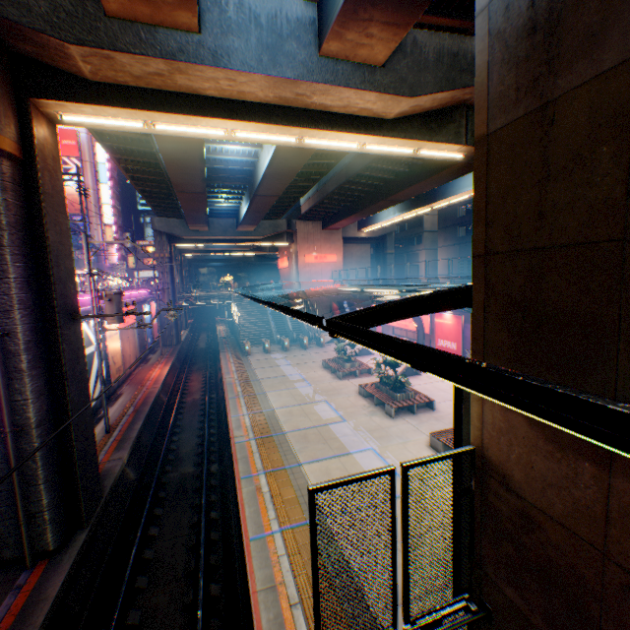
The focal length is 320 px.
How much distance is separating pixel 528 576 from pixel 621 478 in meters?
2.00

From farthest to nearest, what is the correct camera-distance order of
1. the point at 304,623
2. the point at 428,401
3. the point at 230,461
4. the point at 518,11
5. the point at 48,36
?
the point at 428,401, the point at 230,461, the point at 48,36, the point at 304,623, the point at 518,11

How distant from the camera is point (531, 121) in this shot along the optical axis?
344 centimetres

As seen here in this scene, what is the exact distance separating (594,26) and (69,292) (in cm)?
1238

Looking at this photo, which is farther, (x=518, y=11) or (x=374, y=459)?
(x=374, y=459)

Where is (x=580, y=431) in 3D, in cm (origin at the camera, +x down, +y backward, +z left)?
(56, -152, -128)

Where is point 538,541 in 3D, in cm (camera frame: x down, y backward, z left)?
(268, -371, -264)

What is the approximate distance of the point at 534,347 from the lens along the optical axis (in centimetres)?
359

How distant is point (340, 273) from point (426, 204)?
1423cm

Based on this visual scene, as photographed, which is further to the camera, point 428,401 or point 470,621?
point 428,401

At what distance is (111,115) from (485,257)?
36.4 ft

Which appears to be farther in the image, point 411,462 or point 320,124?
point 320,124

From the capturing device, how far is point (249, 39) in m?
8.60

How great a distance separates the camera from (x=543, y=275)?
11.2ft

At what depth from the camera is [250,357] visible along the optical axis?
30766 millimetres

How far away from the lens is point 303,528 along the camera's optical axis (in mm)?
9367

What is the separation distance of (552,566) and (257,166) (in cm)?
2265

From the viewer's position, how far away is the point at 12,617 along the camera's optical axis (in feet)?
23.5

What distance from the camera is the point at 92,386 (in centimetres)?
1622

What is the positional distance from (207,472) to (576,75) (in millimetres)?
16362

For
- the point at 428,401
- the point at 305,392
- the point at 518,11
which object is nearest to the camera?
the point at 518,11

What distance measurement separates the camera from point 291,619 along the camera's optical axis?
687 centimetres

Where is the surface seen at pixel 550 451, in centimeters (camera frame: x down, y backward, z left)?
(151, -350, -262)
